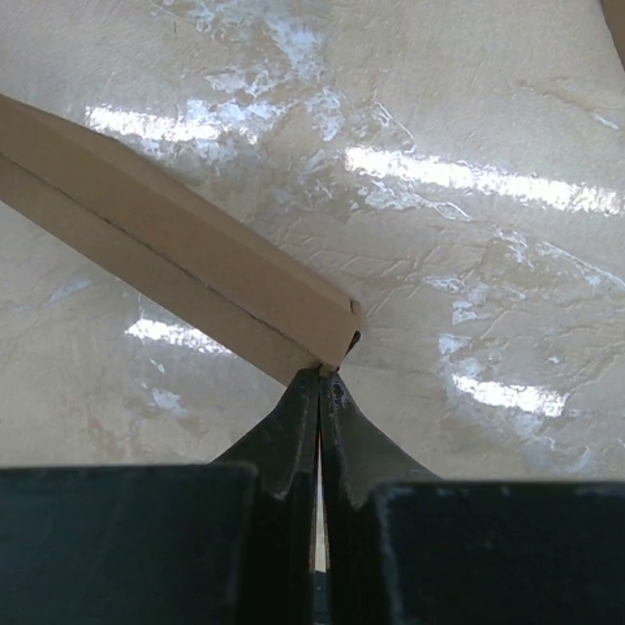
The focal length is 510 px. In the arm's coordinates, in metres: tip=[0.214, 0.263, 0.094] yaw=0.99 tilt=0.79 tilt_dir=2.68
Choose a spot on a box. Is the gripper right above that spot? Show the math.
Box: pixel (72, 179)
Where the gripper would land: (342, 342)
Error right in the picture ~ -0.067 m
Error up in the picture ~ 0.057 m
Picture right, in the arm's axes = (cos(yaw), sin(yaw)) = (cos(0.99), sin(0.99)) = (0.549, 0.836)
Picture up, in the arm's axes = (-sin(yaw), cos(yaw)) = (-0.836, 0.549)
Move = error right * picture right + error up * picture up = -0.067 * (0.549, 0.836) + 0.057 * (-0.836, 0.549) = (-0.084, -0.025) m
Target = tip + move = (0.214, 0.263) + (-0.084, -0.025) = (0.130, 0.238) m
Distance to move = sqrt((-0.084)**2 + (-0.025)**2) = 0.088 m
Lined up (within 0.02 m)? 0.088 >= 0.02, so no
